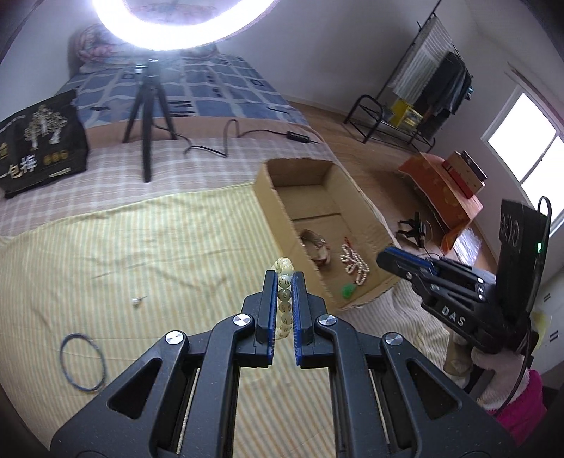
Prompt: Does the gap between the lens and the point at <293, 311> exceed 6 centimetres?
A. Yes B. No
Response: A.

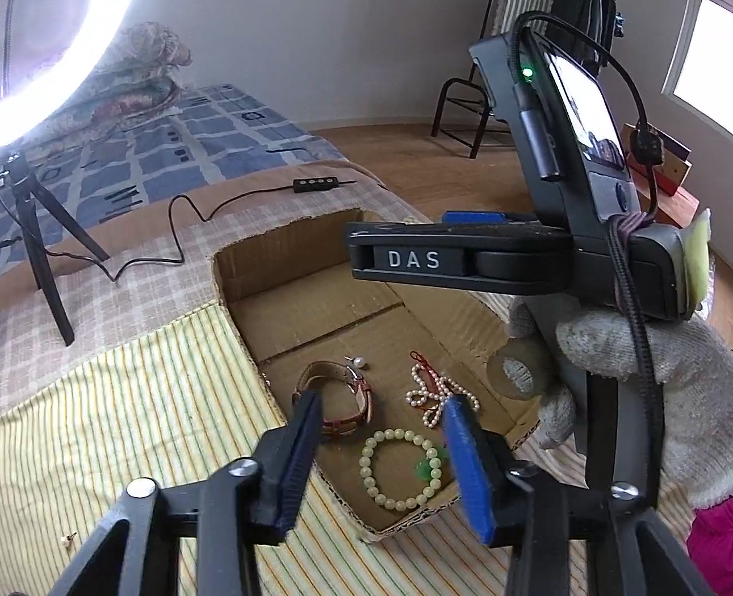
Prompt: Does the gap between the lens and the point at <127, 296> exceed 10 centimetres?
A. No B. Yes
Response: B.

